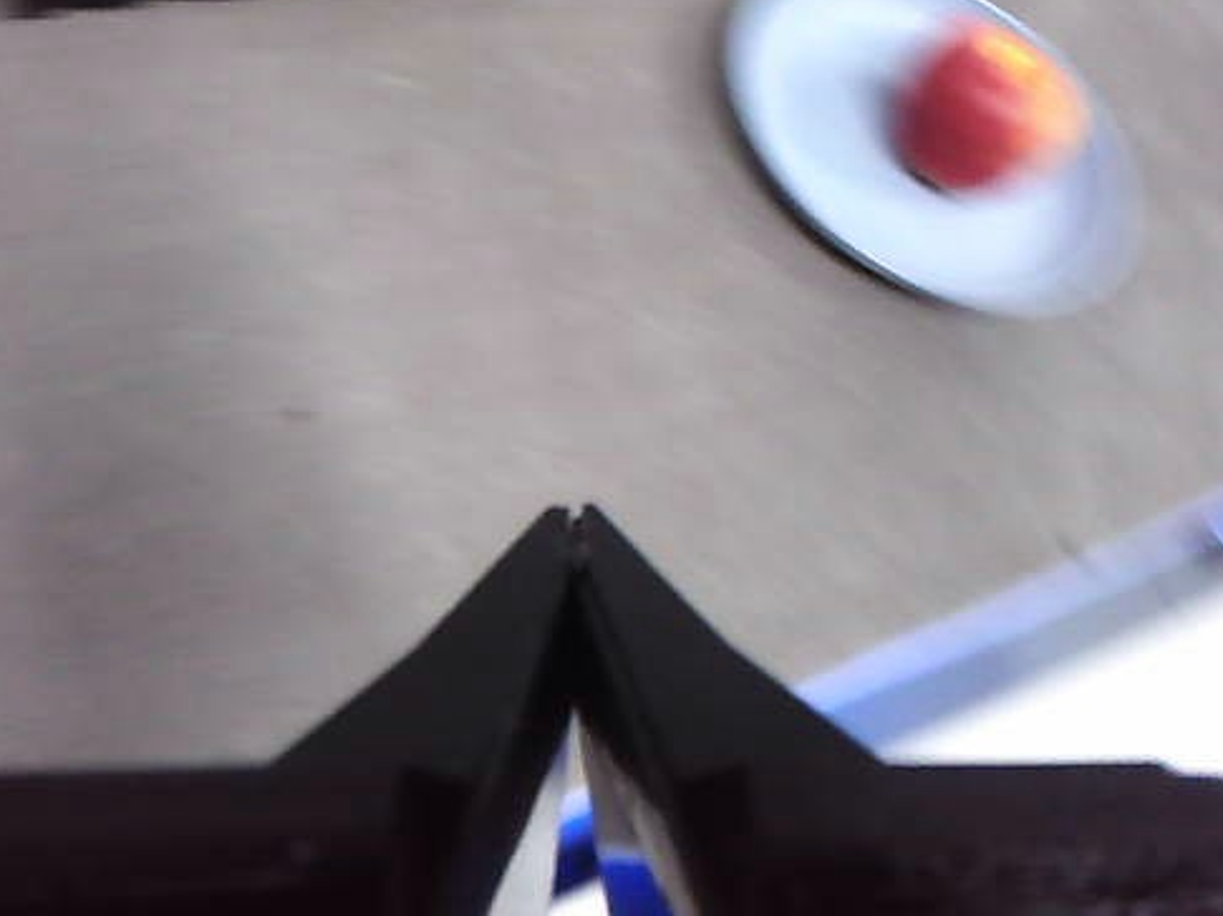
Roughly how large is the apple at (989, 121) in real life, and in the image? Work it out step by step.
Physical size ~ 7.5 cm
Edge pixels: (924, 56), (1040, 172)
Apparent size = sqrt((1040 - 924)**2 + (172 - 56)**2) = 164 px
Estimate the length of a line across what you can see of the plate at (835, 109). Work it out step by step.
Physical size ~ 23.2 cm
Edge pixels: (730, 21), (1137, 254)
Apparent size = sqrt((1137 - 730)**2 + (254 - 21)**2) = 469 px
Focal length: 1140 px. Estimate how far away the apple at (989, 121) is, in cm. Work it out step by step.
Distance from the camera = focal length * physical size / apparent size = 1140 * 7.5 / 164 = 52.1 cm
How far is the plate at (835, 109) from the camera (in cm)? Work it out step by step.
Distance from the camera = focal length * physical size / apparent size = 1140 * 23.2 / 469 = 56.4 cm
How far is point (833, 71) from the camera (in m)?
0.571
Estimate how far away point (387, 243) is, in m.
0.461
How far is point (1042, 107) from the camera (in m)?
0.512
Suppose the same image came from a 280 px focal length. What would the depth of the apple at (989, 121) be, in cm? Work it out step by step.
Distance from the camera = focal length * physical size / apparent size = 280 * 7.5 / 164 = 12.8 cm
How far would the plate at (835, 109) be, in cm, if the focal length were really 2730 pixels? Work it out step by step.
Distance from the camera = focal length * physical size / apparent size = 2730 * 23.2 / 469 = 135.0 cm
